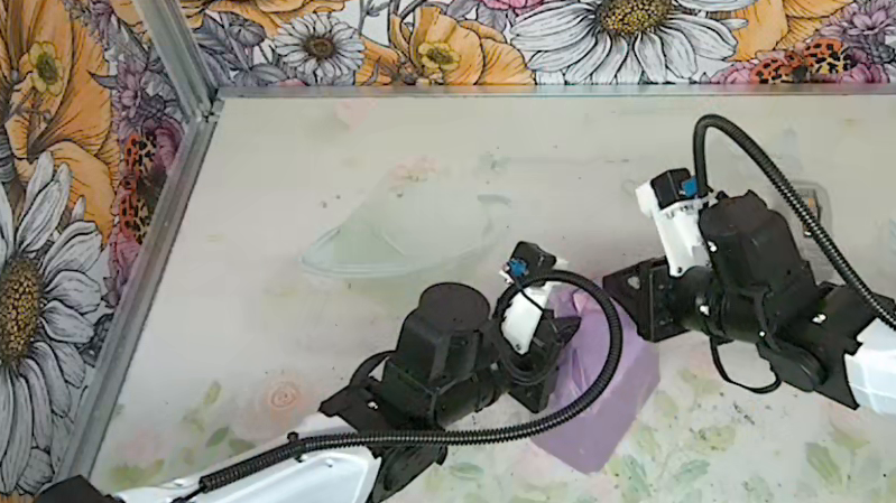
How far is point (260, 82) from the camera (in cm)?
128.3
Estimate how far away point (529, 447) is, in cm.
90.1
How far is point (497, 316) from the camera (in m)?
0.73
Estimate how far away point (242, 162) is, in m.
1.17
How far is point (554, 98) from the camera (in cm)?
129.8
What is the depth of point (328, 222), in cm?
109.8
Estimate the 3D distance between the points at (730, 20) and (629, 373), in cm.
58.5
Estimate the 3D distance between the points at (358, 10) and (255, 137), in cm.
23.4
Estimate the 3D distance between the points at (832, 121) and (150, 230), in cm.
96.0
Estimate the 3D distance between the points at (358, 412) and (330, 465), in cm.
6.7
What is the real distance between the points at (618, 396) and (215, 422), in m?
0.45
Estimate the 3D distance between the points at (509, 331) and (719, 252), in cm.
20.3
